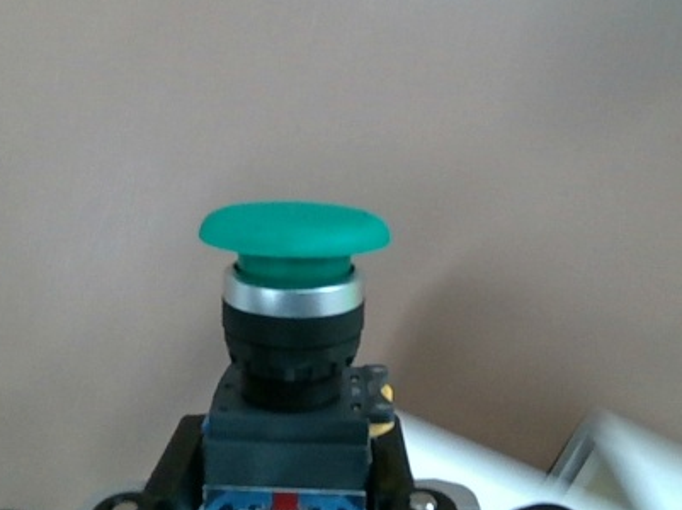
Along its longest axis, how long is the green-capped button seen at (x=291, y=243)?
3.7cm
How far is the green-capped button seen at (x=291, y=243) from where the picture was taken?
12.9cm
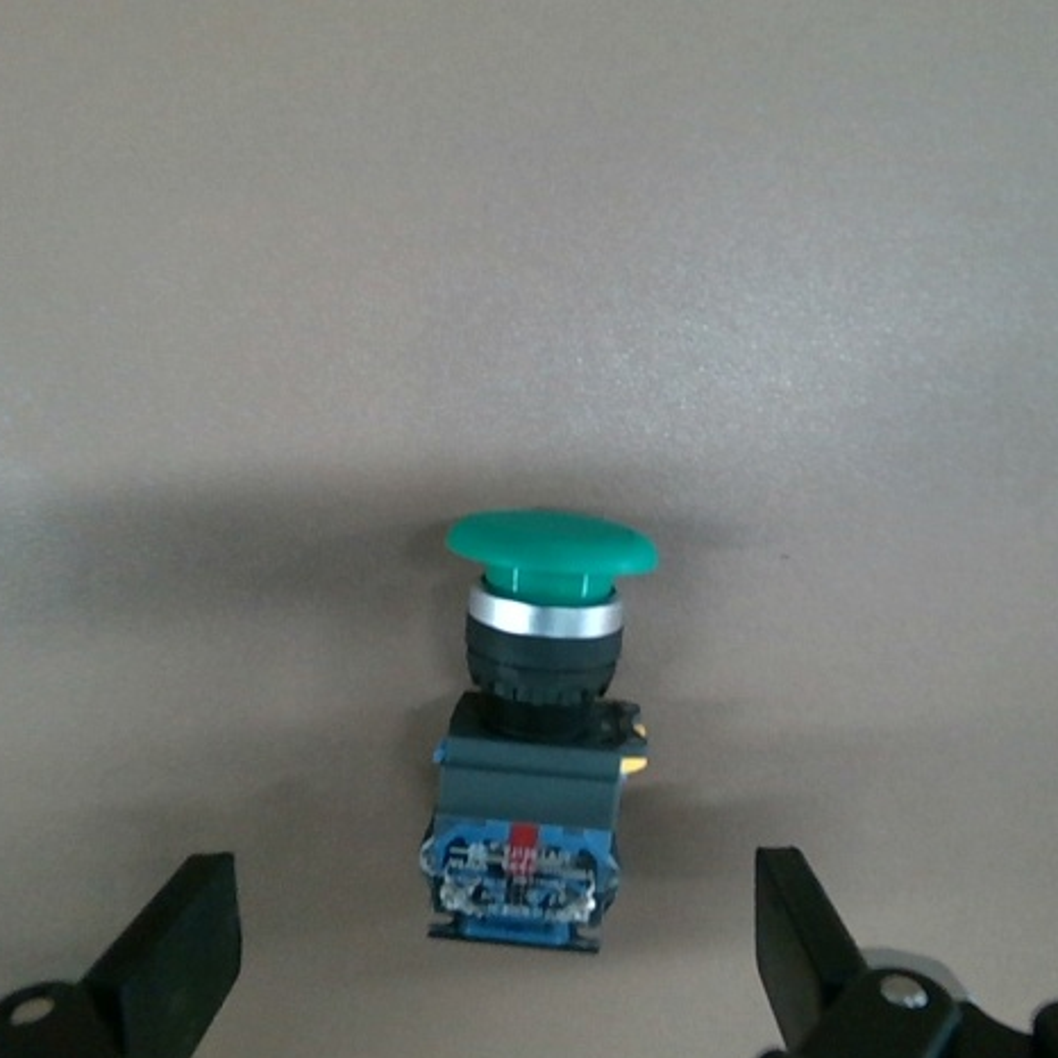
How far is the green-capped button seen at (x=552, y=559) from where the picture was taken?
15.9cm
